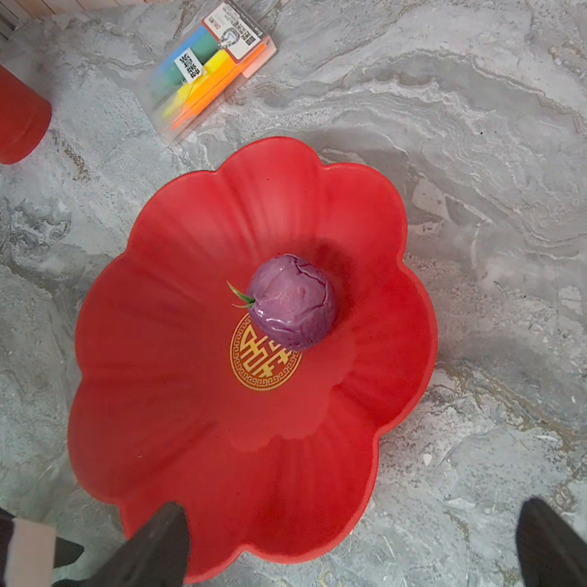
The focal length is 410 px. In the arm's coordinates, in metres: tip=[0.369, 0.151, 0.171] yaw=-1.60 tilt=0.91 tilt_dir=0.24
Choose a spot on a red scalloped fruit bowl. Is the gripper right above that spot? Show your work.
Red scalloped fruit bowl: at (224, 424)
Spot straight below the gripper: (449, 497)
Error right in the image ≈ -0.152 m
Error up in the image ≈ 0.042 m
Image right, in the arm's axes = (cos(yaw), sin(yaw)) = (cos(-1.60), sin(-1.60)) = (-0.029, -1.000)
Image up, in the arm's axes = (-sin(yaw), cos(yaw)) = (1.000, -0.029)
Move = error right · image right + error up · image up = -0.152 · (-0.029, -1.000) + 0.042 · (1.000, -0.029) = (0.046, 0.151) m
New position = tip + move = (0.369, 0.151) + (0.046, 0.151) = (0.415, 0.302) m
Distance to move = √(0.046² + 0.151²) = 0.158 m
Lined up (within 0.02 m)? 0.158 ≥ 0.02, so no
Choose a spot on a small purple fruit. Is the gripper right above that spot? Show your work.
Small purple fruit: at (289, 297)
Spot straight below the gripper: (449, 497)
Error right in the image ≈ -0.078 m
Error up in the image ≈ 0.102 m
Image right, in the arm's axes = (cos(yaw), sin(yaw)) = (cos(-1.60), sin(-1.60)) = (-0.029, -1.000)
Image up, in the arm's axes = (-sin(yaw), cos(yaw)) = (1.000, -0.029)
Move = error right · image right + error up · image up = -0.078 · (-0.029, -1.000) + 0.102 · (1.000, -0.029) = (0.104, 0.075) m
New position = tip + move = (0.369, 0.151) + (0.104, 0.075) = (0.473, 0.226) m
Distance to move = √(0.104² + 0.075²) = 0.128 m
Lined up (within 0.02 m)? 0.128 ≥ 0.02, so no
